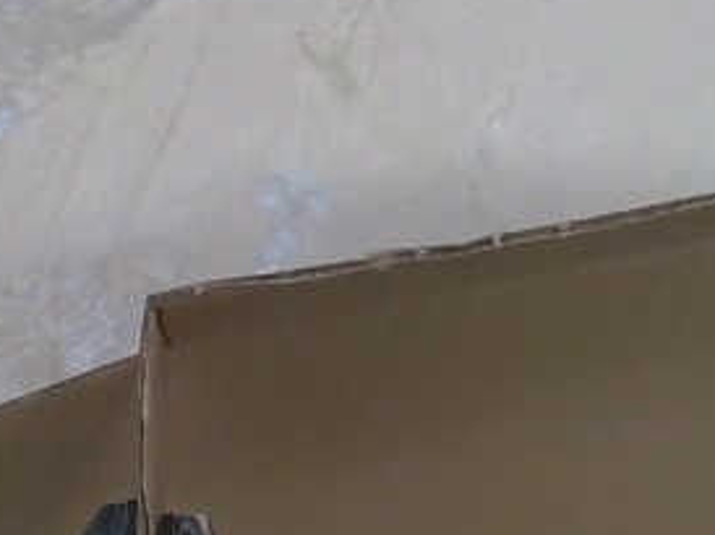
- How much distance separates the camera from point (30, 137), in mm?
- 374 mm
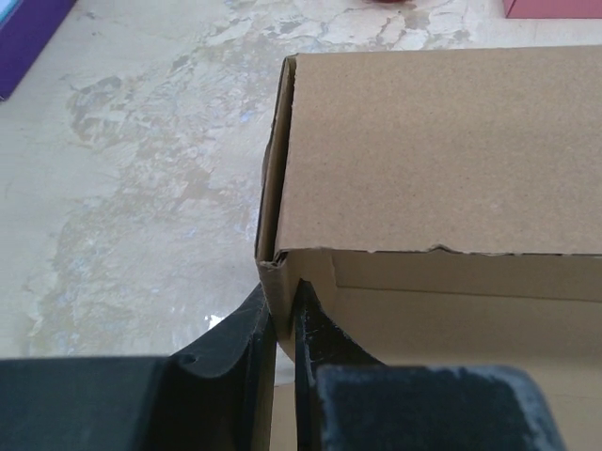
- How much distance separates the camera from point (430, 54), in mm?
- 120 mm
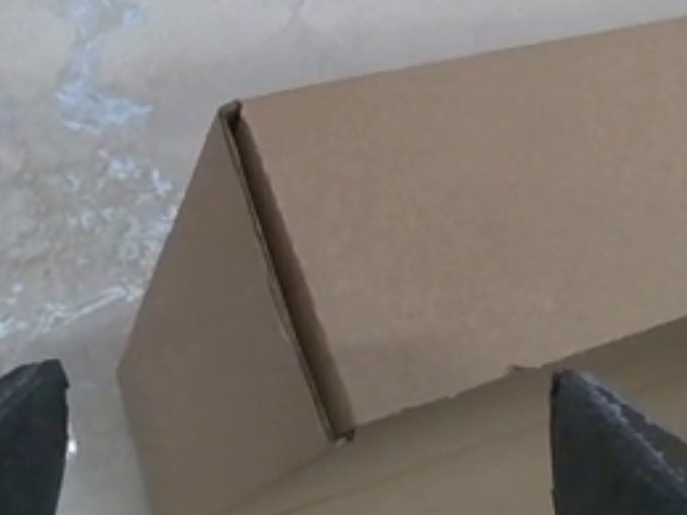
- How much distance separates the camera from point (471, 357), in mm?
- 168 mm
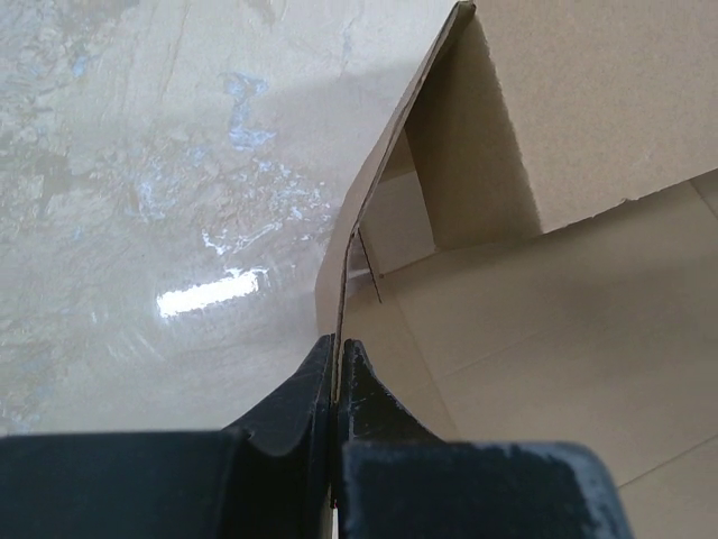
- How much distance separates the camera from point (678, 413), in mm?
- 295 mm
